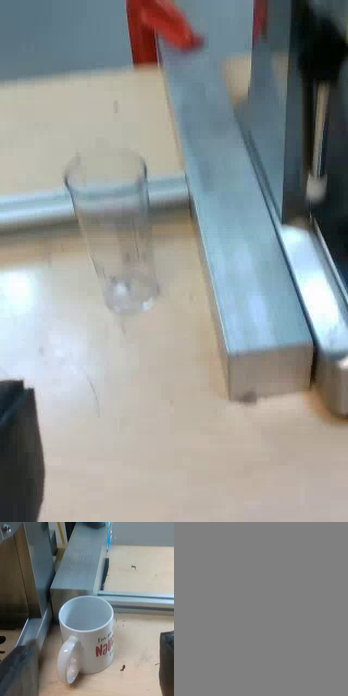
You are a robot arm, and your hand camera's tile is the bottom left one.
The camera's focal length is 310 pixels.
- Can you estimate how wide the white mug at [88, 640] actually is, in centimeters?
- About 7.4 centimeters.
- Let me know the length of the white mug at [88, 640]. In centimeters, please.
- About 12.0 centimeters.
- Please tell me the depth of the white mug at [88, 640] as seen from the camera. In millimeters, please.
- About 427 millimeters.
